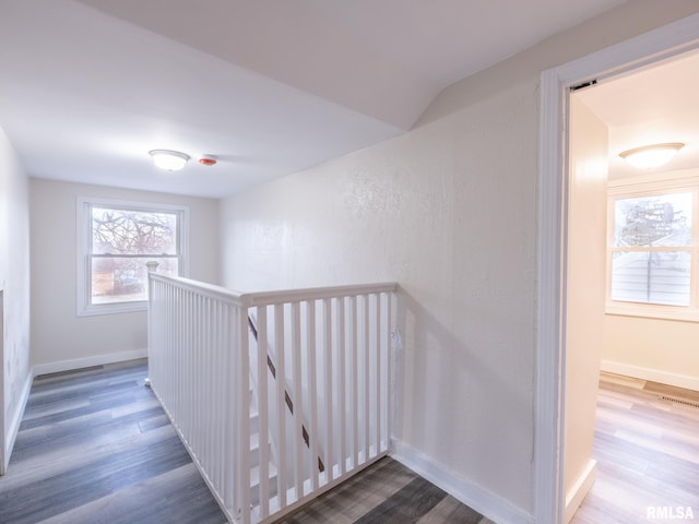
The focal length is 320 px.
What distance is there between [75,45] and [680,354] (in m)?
5.02

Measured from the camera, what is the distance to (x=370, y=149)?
7.29 feet

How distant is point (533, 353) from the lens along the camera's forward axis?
1.42m

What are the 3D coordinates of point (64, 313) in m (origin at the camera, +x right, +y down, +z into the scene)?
(-3.10, 0.57, 3.49)

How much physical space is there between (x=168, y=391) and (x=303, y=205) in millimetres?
1839

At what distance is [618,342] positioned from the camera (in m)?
3.57

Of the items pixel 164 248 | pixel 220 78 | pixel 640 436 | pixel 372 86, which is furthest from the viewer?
pixel 164 248

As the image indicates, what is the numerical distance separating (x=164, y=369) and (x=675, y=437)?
12.5ft

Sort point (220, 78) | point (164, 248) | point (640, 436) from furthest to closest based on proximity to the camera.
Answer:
point (164, 248)
point (640, 436)
point (220, 78)

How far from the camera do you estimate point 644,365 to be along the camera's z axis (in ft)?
11.1

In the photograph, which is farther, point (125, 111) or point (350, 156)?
point (350, 156)

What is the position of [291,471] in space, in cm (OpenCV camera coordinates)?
(-46, 164, 251)

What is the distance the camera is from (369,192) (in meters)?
2.23

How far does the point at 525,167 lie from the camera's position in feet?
4.71

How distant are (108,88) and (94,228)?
2.90 meters

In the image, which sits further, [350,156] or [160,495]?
[350,156]

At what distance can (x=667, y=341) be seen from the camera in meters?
3.25

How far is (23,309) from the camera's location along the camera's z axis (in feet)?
9.16

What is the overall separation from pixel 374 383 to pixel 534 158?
4.96ft

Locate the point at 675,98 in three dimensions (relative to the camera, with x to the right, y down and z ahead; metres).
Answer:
(1.67, -0.83, 1.64)

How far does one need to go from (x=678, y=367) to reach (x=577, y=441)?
8.66 ft

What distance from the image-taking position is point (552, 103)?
4.41 feet
